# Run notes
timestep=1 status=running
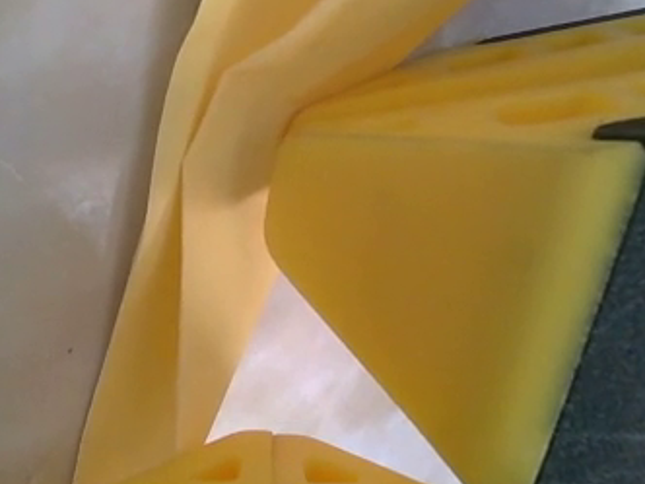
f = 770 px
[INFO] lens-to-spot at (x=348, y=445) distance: 14.1 centimetres
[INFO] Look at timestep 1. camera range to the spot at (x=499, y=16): 12.4 centimetres
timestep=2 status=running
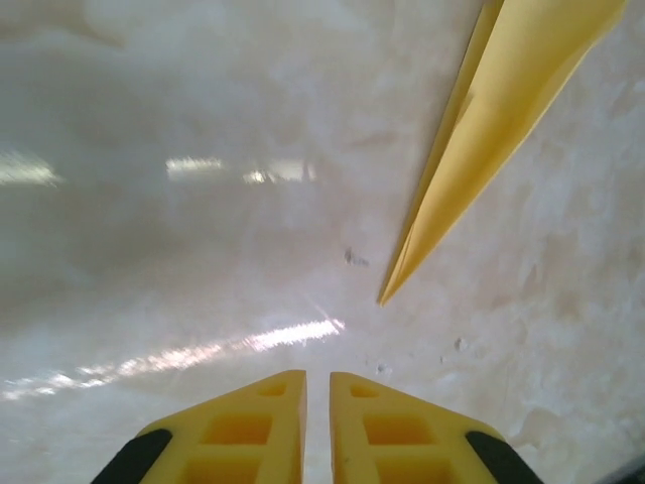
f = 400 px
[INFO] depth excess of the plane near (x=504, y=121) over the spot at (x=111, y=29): 7.2 centimetres
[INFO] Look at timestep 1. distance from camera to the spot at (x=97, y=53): 7.2 centimetres
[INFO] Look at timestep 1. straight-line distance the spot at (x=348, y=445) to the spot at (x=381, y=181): 7.9 centimetres
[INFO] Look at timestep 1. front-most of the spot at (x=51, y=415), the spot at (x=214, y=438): the spot at (x=51, y=415)
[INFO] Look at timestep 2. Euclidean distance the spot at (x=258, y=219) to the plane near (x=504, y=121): 12.4 centimetres
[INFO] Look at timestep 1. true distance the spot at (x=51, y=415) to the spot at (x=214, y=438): 3.0 centimetres
